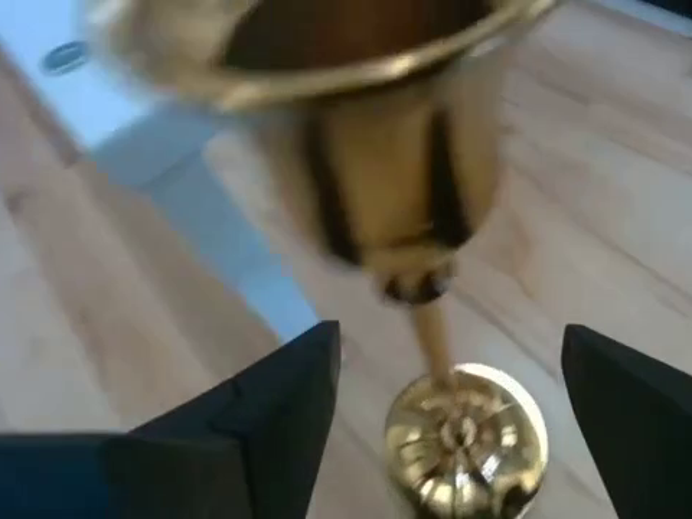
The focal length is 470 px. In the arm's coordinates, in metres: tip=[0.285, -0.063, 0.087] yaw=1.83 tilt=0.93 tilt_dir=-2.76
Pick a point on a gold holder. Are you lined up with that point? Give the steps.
Gold holder: at (443, 411)
Going straight down, the gripper lands at: (472, 431)
Gap right in the picture ≈ -0.012 m
Gap up in the picture ≈ 0.008 m
Picture right, in the arm's axes = (cos(yaw), sin(yaw)) = (cos(1.83), sin(1.83)) = (-0.256, 0.967)
Picture up, in the arm's axes = (-sin(yaw), cos(yaw)) = (-0.967, -0.256)
Move = gap right · picture right + gap up · picture up = -0.012 · (-0.256, 0.967) + 0.008 · (-0.967, -0.256) = (-0.005, -0.014) m
Target = tip + move = (0.285, -0.063) + (-0.005, -0.014) = (0.280, -0.077) m
Distance to move = √((-0.005)² + (-0.014)²) = 0.015 m
Lined up (within 0.02 m)? 0.015 < 0.02, so yes
